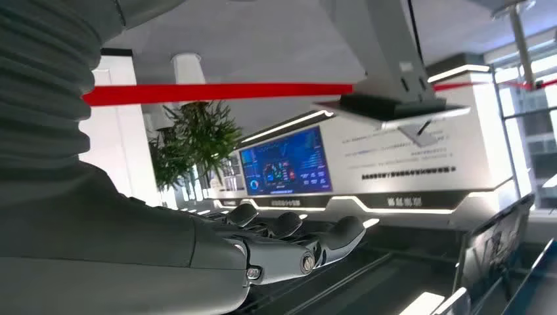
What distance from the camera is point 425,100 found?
37.47 inches
